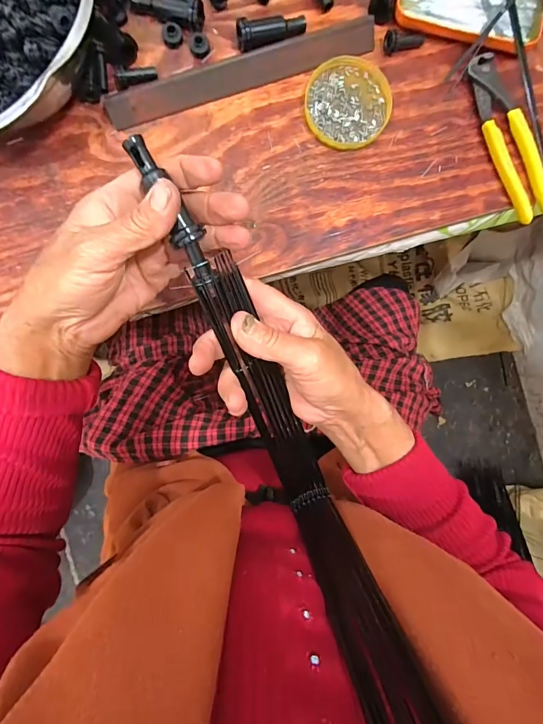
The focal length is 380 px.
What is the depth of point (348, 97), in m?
0.364
